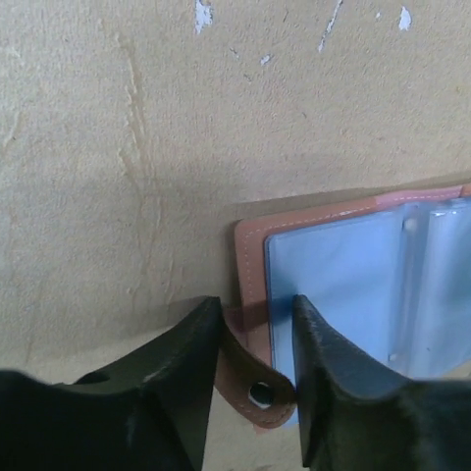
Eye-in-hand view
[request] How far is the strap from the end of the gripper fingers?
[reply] around 0.025 m
